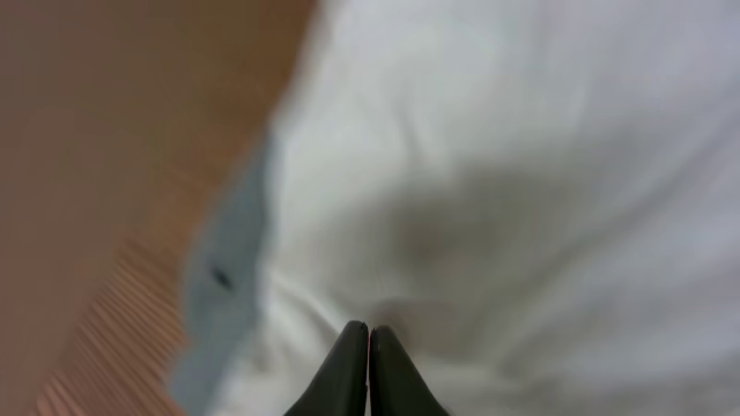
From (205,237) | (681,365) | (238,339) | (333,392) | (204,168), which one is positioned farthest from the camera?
(204,168)

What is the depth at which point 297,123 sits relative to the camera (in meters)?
0.27

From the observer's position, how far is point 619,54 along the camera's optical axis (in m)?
0.19

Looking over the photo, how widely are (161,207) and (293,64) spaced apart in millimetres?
163

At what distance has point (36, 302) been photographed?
316mm

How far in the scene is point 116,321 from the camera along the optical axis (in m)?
0.29

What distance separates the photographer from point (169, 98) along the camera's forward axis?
1.022 feet

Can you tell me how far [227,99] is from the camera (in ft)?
1.04

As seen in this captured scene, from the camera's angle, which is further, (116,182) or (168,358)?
(116,182)

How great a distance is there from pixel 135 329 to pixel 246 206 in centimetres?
12.9

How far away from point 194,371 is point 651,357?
252 mm

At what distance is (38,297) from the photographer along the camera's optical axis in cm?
31.5

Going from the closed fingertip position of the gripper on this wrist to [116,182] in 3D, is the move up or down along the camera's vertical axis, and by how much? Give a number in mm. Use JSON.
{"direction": "up", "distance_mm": 56}

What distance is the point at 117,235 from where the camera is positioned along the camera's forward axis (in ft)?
1.04

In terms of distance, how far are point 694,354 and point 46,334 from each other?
0.44m

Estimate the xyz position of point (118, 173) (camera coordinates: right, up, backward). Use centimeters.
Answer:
(-21.0, 2.9, -31.0)

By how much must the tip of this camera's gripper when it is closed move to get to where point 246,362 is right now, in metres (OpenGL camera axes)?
(-0.076, -0.061, -0.135)

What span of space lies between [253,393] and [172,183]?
191 millimetres

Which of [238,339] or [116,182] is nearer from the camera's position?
[238,339]

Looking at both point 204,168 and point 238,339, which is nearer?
point 238,339

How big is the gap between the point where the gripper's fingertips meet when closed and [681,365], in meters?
0.13

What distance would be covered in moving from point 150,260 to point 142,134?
0.346 feet

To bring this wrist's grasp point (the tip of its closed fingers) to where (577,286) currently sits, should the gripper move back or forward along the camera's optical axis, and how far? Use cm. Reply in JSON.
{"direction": "forward", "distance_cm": 7.2}

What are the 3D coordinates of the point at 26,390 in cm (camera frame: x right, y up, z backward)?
(-28.6, -15.0, -30.9)

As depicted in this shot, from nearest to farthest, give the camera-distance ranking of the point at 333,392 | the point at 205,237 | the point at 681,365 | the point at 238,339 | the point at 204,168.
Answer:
the point at 333,392, the point at 681,365, the point at 238,339, the point at 205,237, the point at 204,168

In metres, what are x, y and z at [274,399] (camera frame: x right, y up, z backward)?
(-0.055, -0.110, -0.215)

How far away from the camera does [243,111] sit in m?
0.30
